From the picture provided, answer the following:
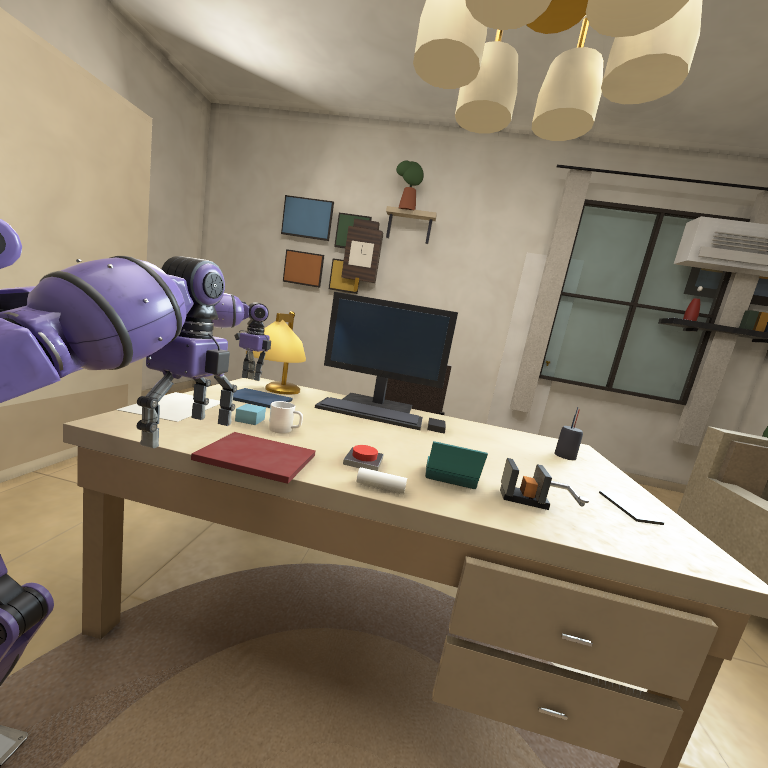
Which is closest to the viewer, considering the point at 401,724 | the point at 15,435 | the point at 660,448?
the point at 401,724

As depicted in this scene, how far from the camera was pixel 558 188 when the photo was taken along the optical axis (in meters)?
3.35

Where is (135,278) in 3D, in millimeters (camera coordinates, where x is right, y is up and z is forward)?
(-292, 124, 404)

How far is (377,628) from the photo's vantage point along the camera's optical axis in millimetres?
1391

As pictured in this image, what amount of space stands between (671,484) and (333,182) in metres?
4.79

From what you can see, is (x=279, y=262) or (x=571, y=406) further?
(x=279, y=262)

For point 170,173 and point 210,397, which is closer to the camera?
point 210,397

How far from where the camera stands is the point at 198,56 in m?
3.03

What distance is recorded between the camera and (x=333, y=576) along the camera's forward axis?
1622 mm

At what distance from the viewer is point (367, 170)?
11.816ft

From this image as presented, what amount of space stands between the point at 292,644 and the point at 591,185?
4225mm

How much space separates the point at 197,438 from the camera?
1.06 meters

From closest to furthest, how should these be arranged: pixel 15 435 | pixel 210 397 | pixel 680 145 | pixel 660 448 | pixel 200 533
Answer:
1. pixel 210 397
2. pixel 200 533
3. pixel 15 435
4. pixel 680 145
5. pixel 660 448

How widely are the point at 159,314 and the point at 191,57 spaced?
412.1 cm

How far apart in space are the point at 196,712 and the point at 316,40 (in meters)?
3.92

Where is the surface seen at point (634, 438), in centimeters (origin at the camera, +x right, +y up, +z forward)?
(263.2, -57.3, 360.7)

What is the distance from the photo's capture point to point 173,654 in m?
1.16

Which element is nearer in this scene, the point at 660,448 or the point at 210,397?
the point at 210,397

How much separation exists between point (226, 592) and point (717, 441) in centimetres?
284.8

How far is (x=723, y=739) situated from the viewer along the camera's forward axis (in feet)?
3.98

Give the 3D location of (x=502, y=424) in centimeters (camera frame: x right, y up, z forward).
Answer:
(128.9, -44.0, 373.5)

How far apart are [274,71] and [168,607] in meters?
4.03

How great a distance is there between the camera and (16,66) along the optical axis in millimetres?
1631
